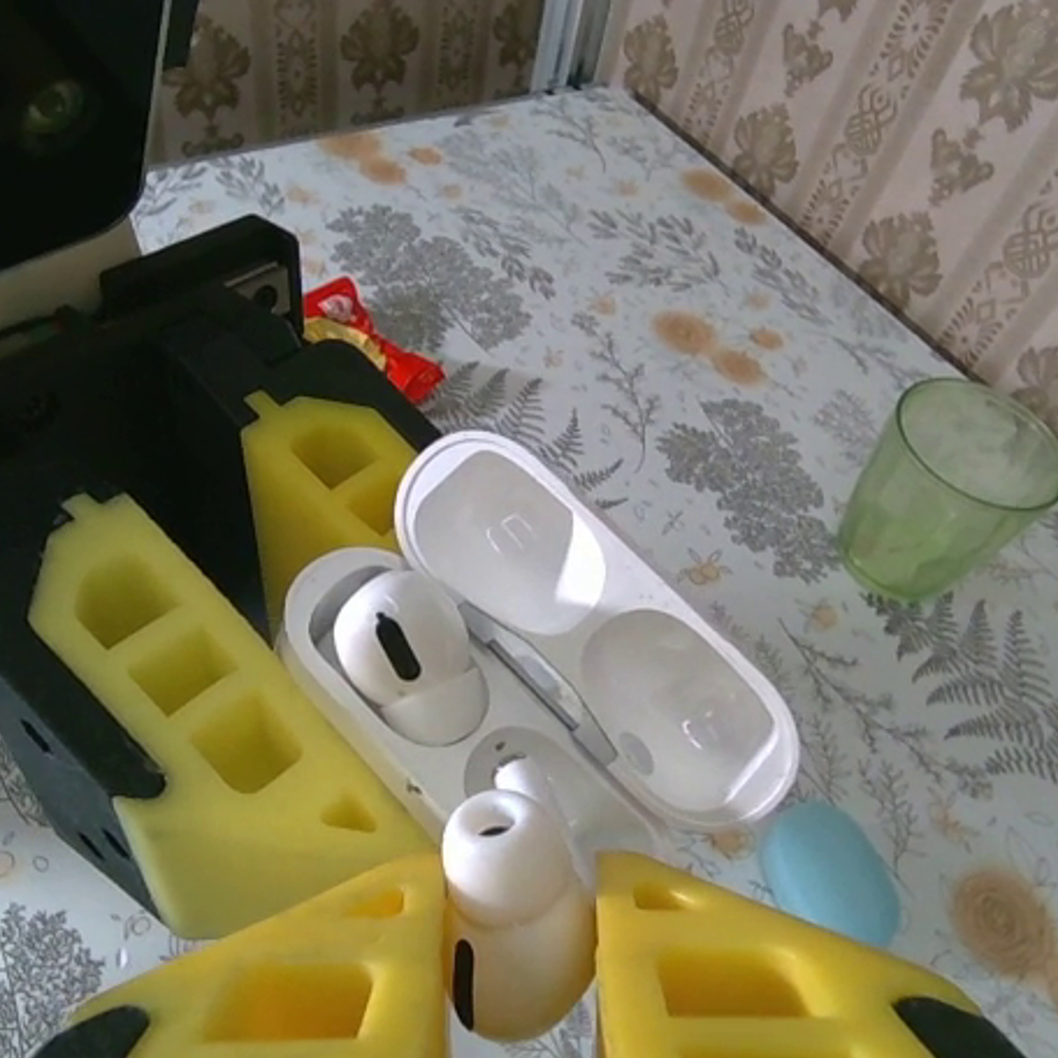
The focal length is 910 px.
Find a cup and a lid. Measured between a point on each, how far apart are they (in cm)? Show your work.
Cup: pixel (959, 439), depth: about 44.2 cm
Lid: pixel (701, 732), depth: about 10.9 cm
Offset in the image plane: about 21.4 cm
Depth offset = 44.2 - 10.9 = 33.3 cm
Total distance = sqrt(offset in the image plane^2 + depth offset^2) = sqrt(21.4^2 + 33.3^2) = 39.6 cm
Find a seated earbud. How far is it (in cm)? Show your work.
Position in the image: (402, 648)
Edge pixels: (355, 592), (477, 723)
Size in the image = sqrt((477 - 355)^2 + (723 - 592)^2) = 179 px
True size: about 2.1 cm
Depth = focal length * true size / size in the image = 910 * 2.1 / 179 = 10.7 cm
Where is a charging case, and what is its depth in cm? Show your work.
Position in the image: (655, 732)
Edge pixels: (412, 814), (655, 571)
Size in the image = sqrt((655 - 412)^2 + (814 - 571)^2) = 344 px
True size: about 4.0 cm
Depth = focal length * true size / size in the image = 910 * 4.0 / 344 = 10.6 cm
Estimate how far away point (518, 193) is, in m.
0.641
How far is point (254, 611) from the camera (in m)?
0.157
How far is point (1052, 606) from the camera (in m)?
0.484
